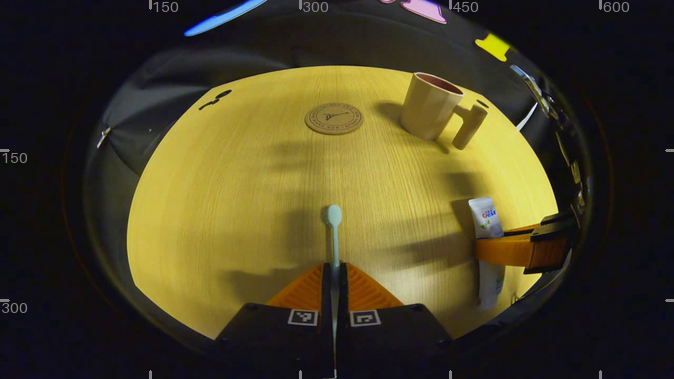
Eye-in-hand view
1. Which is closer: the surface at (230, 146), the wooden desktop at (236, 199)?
The wooden desktop at (236, 199).
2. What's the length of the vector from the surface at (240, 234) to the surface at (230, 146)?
166 millimeters.
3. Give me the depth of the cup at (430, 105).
166 millimeters.
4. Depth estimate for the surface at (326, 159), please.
207 millimeters.
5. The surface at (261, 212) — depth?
171 millimeters.
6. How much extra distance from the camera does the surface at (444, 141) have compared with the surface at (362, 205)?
51 millimeters.
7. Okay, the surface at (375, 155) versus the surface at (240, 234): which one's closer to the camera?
The surface at (240, 234).
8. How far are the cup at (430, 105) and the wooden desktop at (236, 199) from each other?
280 millimeters.
